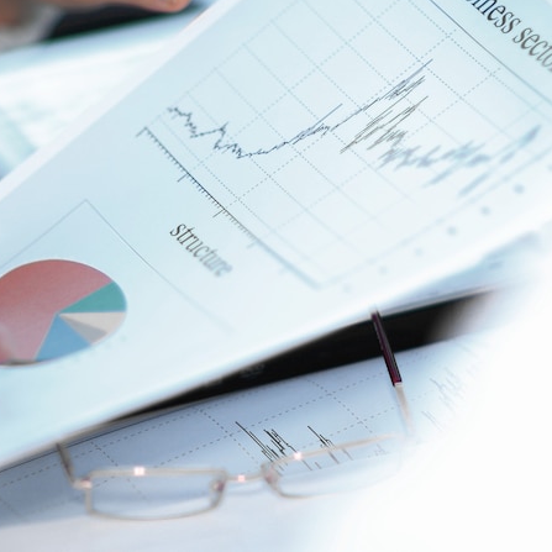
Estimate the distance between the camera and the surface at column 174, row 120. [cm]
Looks like 66.3 cm.
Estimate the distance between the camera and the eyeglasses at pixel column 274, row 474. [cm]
Looks like 59.3 cm.
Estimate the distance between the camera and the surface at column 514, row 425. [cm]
Looks like 61.0 cm.
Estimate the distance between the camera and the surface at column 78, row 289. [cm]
Looks like 61.0 cm.
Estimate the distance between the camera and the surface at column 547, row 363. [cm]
Looks like 63.1 cm.
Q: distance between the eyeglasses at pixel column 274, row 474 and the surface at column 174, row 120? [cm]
16.3 cm
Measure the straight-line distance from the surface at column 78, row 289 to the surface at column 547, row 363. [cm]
Approximately 19.5 cm.
